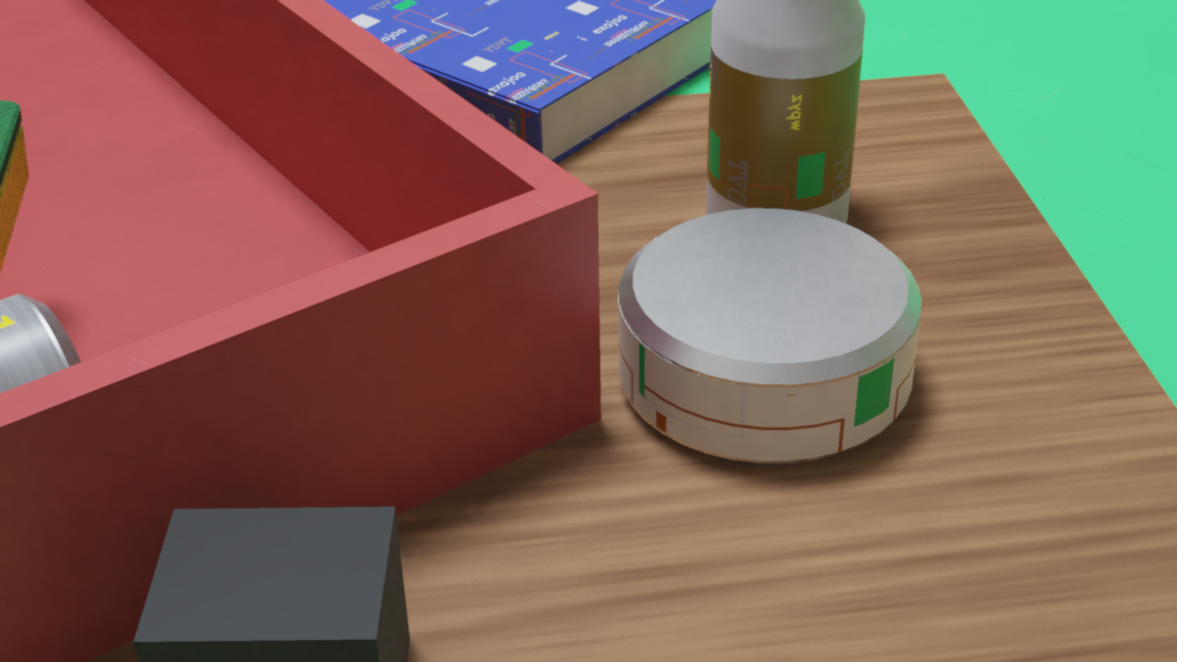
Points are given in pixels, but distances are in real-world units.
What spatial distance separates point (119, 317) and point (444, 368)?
0.139 m

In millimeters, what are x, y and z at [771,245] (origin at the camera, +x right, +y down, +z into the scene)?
(53, -25, 475)

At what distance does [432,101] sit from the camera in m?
0.465

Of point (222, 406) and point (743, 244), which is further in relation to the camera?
point (743, 244)

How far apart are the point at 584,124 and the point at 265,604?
284 millimetres

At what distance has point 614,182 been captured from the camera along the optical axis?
0.573m

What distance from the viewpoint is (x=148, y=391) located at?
0.369 m

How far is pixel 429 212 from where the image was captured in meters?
0.485

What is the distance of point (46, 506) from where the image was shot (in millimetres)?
367

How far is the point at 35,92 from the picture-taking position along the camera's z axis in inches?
24.75

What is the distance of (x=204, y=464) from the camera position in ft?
1.275

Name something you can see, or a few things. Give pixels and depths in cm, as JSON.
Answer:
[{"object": "block", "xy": [277, 587], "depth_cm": 35.4}]

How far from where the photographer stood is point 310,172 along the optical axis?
0.553 m

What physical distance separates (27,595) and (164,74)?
31.1cm

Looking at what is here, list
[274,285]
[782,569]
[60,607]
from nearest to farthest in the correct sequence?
1. [60,607]
2. [782,569]
3. [274,285]

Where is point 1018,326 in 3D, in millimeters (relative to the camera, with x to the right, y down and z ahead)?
(131, -1, 501)

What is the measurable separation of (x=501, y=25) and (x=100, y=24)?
0.179 m

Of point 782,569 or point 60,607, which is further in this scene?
point 782,569
